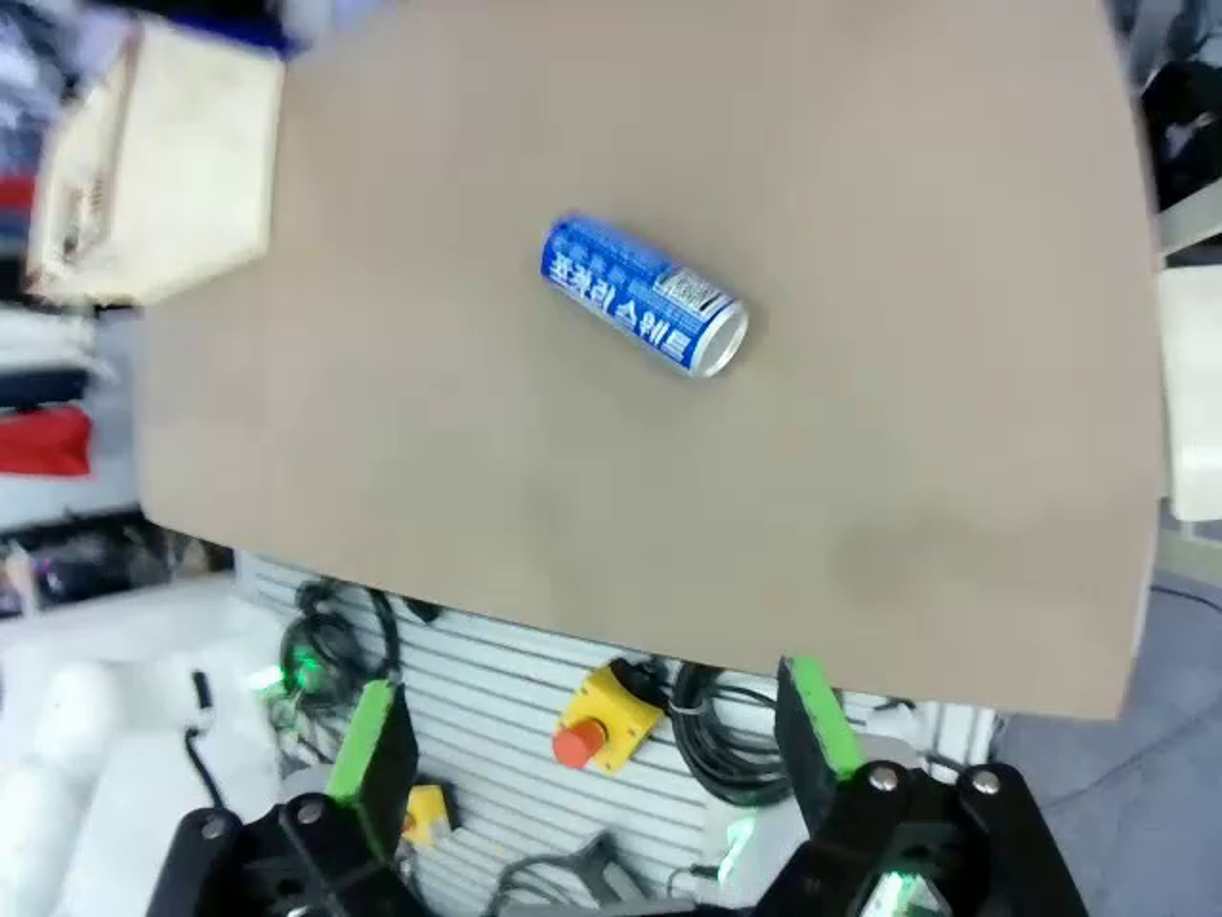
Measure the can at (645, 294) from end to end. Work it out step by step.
True span ≈ 14.0 cm
Opposite edges: (548, 233), (735, 351)
Span in the image = √((735 − 548)² + (351 − 233)²) = 221 px
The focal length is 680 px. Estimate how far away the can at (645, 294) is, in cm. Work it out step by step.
Distance from the camera = focal length × true span ÷ span in the image = 680 × 14.0 ÷ 221 = 43.1 cm
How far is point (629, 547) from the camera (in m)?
0.465
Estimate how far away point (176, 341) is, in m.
0.794
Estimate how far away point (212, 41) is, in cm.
55.1
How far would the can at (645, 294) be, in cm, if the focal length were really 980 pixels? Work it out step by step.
Distance from the camera = focal length × true span ÷ span in the image = 980 × 14.0 ÷ 221 = 62.1 cm
